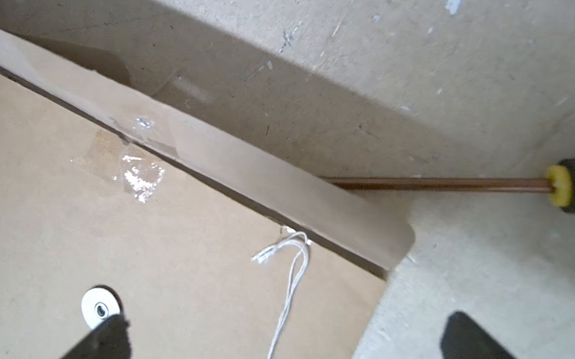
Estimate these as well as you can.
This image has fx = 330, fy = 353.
> Give me the range from the camera to the tabletop located at <376, 2>.
A. 6.4 centimeters
B. 13.4 centimeters
C. 28.4 centimeters
D. 3.0 centimeters
B.
> How far does the camera sit from the file bag located at <68, 232>?
A. 32.0 centimeters
B. 18.7 centimeters
B.
> Estimate the camera's range to the point at <150, 132>.
A. 25.0 centimeters
B. 16.1 centimeters
B.
> Depth of the point at <17, 104> from the viewer?
A. 9.0 centimeters
B. 18.3 centimeters
B.
> I want the depth gap: how far behind the point at <566, 197> is the point at <268, 16>?
A. 3.1 centimeters
B. 6.4 centimeters
A.
> Check whether the distance from the camera to the point at <252, 330> is below 10 centimeters.
A. Yes
B. No
B.
> Straight-line distance, the tabletop located at <376, 2> to the file bag located at <68, 232>?
A. 19.3 centimeters
B. 9.5 centimeters
C. 4.7 centimeters
D. 2.3 centimeters
A.
> In this picture, how far from the camera is the point at <141, 32>?
A. 5.0 centimeters
B. 2.8 centimeters
C. 9.1 centimeters
D. 16.3 centimeters
D.
